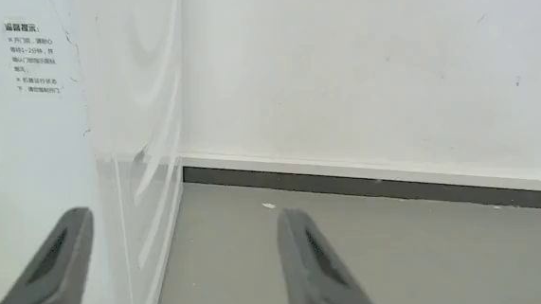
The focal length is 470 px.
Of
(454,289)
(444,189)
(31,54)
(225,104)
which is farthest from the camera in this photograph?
(444,189)

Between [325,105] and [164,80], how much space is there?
0.343 m

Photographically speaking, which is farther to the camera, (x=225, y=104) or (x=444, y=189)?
(x=444, y=189)

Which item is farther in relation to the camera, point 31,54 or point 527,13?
point 527,13

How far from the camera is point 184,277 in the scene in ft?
2.453

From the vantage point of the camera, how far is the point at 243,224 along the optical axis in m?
0.876

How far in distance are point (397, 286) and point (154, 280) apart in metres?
0.397

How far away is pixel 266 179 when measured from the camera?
952mm

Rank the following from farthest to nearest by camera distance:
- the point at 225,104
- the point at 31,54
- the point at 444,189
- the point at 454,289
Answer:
the point at 444,189, the point at 225,104, the point at 454,289, the point at 31,54

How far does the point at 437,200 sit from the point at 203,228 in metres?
0.463

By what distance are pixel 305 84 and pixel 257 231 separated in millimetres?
275

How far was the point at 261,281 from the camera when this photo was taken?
76.2 centimetres

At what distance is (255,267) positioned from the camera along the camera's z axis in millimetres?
787

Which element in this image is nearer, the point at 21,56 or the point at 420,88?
the point at 21,56

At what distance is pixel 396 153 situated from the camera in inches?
36.60

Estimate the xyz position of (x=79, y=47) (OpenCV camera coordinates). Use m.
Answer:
(-0.121, -0.067, 0.285)

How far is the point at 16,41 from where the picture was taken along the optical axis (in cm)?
27.7

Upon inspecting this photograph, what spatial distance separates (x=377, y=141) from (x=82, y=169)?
0.674 m

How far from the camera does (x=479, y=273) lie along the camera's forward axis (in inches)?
32.84

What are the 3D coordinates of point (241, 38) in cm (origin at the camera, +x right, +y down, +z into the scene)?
(-5.2, -19.1, 81.2)

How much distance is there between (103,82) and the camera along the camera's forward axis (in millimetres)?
345

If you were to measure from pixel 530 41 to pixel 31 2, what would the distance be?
2.587 feet

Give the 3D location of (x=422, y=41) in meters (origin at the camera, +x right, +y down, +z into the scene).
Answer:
(0.236, -0.175, 0.826)
